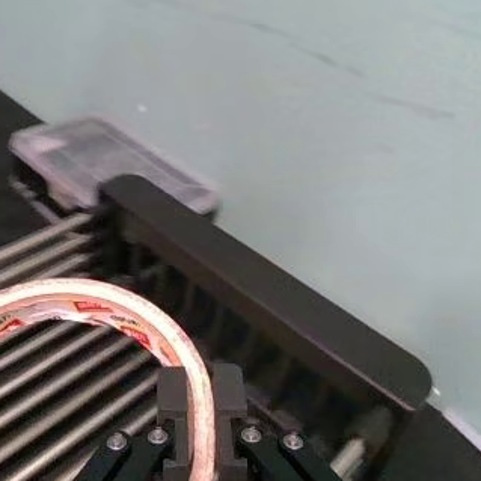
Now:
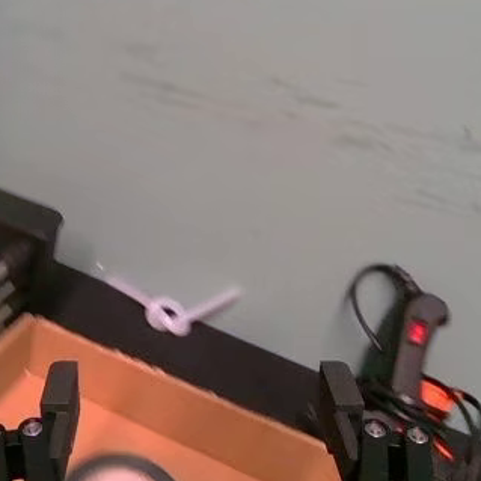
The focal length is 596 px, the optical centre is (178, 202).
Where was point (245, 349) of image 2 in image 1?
out of view
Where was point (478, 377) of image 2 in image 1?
out of view
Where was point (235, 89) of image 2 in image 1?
out of view
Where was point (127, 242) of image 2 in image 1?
out of view
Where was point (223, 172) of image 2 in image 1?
out of view
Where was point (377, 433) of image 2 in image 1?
out of view
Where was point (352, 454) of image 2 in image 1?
on the gripper
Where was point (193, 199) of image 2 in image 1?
out of view
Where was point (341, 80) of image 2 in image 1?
out of view
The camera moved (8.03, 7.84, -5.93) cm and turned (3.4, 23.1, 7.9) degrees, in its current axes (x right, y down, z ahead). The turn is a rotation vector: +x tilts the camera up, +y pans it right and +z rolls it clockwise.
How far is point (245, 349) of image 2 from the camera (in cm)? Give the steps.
Match in image 1: out of view, so can't triangulate
Depth ≈ 41.4 cm
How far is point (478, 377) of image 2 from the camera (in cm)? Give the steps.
Match in image 1: out of view, so can't triangulate
Depth ≈ 36.0 cm
